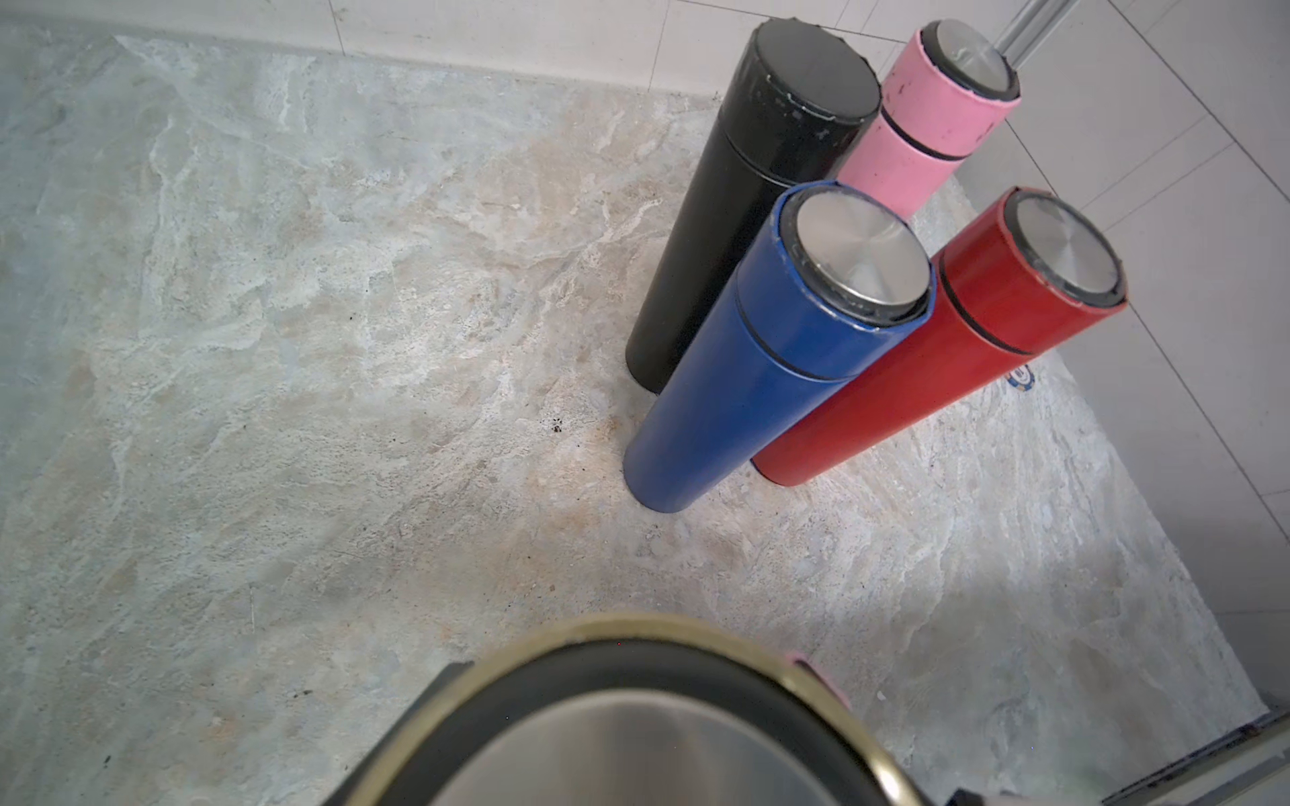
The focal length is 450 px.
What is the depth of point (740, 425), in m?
0.207
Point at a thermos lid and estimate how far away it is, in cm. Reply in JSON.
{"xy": [803, 93], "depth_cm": 17.8}
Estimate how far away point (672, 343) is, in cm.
31.5
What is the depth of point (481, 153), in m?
0.427
